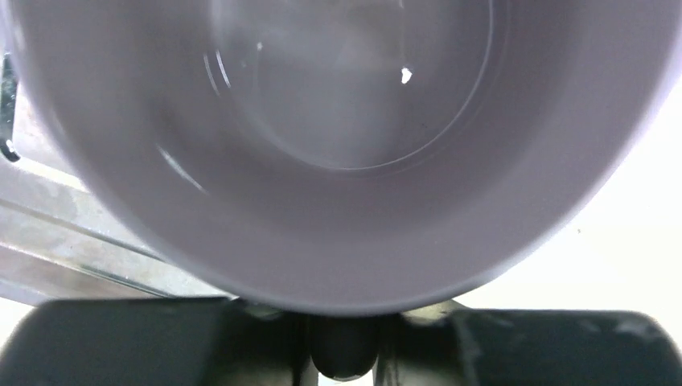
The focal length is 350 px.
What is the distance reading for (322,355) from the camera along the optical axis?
9.0 cm

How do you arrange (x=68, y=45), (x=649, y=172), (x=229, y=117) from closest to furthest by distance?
(x=68, y=45), (x=229, y=117), (x=649, y=172)

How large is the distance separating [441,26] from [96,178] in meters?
0.114

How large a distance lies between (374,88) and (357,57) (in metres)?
0.013

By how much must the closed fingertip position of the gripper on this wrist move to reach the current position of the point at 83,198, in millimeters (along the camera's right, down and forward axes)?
(-115, -17, 1)

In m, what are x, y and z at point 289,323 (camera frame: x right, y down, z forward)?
(-0.011, 0.024, 0.064)

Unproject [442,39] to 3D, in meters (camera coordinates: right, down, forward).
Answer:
(0.034, -0.054, 0.123)

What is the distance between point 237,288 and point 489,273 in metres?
0.048

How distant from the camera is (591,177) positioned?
6.9 cm

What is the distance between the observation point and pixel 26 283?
16.0cm

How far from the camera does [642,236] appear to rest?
173 mm

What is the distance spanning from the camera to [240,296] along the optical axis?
0.065m

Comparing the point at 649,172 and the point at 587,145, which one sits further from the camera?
the point at 649,172

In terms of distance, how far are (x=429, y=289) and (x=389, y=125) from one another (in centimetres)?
7.7

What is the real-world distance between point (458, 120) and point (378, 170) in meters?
0.033

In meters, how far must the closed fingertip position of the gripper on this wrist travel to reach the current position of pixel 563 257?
0.115

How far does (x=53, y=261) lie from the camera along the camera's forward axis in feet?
0.536

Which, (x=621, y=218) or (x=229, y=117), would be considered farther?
(x=621, y=218)

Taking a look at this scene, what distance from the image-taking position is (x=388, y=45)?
12.6 cm

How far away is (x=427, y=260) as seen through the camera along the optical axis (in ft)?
0.243

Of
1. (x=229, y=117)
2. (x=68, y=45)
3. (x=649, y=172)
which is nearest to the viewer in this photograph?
(x=68, y=45)

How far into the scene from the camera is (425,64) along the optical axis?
0.126 m

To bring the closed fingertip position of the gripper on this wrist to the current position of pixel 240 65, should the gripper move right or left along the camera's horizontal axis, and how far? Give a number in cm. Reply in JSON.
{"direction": "left", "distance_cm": 3.8}

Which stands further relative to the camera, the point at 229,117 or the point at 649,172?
the point at 649,172

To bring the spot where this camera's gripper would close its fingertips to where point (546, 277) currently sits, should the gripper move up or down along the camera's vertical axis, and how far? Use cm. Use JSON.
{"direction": "down", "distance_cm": 2.5}

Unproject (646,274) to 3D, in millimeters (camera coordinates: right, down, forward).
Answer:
(161, 44, 184)
